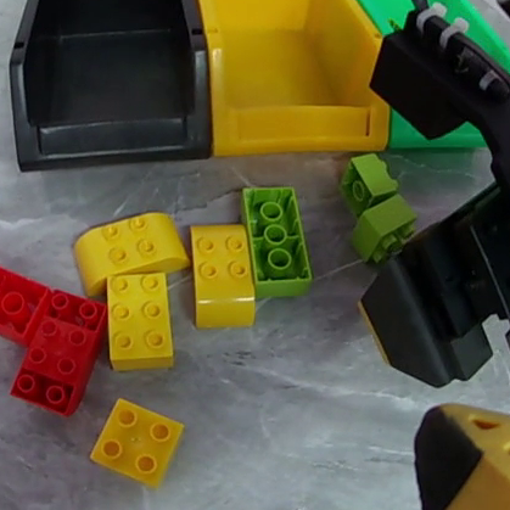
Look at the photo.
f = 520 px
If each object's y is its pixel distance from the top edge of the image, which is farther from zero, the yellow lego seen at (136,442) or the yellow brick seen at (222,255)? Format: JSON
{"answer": "the yellow lego"}
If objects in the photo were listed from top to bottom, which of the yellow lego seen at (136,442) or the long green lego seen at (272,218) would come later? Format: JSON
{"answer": "the yellow lego"}
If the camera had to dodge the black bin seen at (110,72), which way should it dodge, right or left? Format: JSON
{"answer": "right"}
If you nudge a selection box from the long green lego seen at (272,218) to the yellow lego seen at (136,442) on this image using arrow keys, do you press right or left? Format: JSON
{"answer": "left"}
